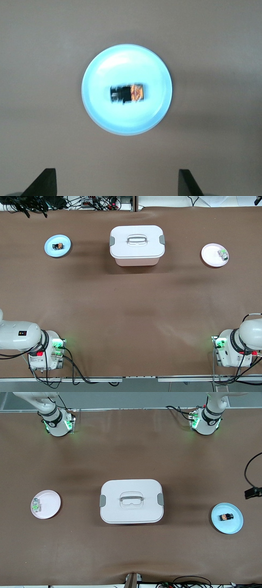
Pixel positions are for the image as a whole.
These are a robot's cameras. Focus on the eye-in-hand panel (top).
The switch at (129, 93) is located 26 cm from the end effector's fingertips.
